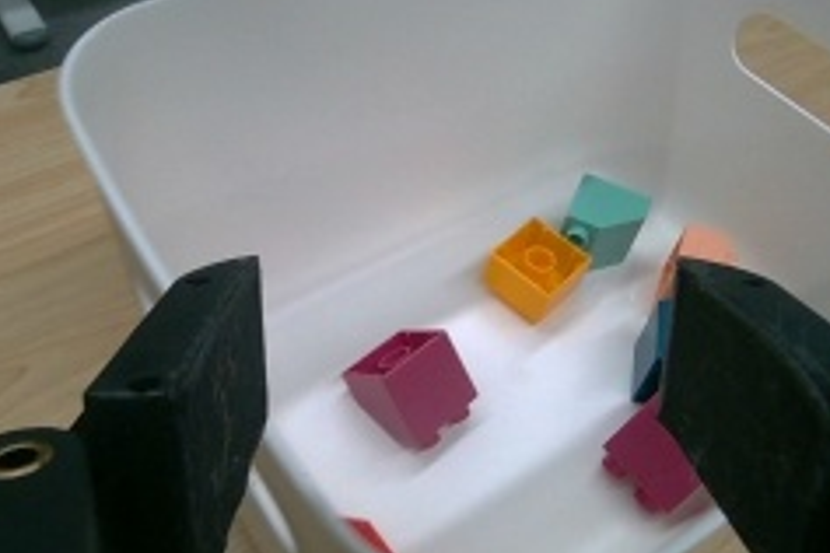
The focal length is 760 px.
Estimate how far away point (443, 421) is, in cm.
27.5
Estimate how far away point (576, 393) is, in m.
0.305
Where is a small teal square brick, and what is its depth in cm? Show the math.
Location: (607, 211)
Endpoints: (587, 249), (619, 186)
Span in pixels = √((619 − 587)² + (249 − 186)²) = 71 px
Physical span ≈ 3.1 cm
Depth = focal length × physical span / span in pixels = 760 × 3.1 / 71 = 33.2 cm
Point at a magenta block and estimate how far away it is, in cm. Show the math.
Location: (411, 383)
Endpoints: (384, 345), (445, 426)
Span in pixels = √((445 − 384)² + (426 − 345)²) = 101 px
Physical span ≈ 3.8 cm
Depth = focal length × physical span / span in pixels = 760 × 3.8 / 101 = 28.6 cm
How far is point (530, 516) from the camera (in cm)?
27.0
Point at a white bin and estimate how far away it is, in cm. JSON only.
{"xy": [351, 106], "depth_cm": 27.0}
